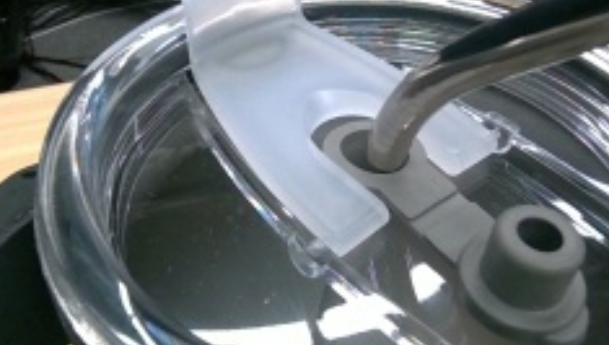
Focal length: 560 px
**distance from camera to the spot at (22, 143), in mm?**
443 mm

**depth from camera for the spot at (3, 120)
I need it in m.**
0.466 m

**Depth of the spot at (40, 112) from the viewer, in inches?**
18.5 in

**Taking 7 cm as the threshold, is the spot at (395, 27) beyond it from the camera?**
yes

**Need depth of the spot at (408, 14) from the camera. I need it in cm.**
14.2 cm

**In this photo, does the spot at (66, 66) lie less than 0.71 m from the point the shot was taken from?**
no

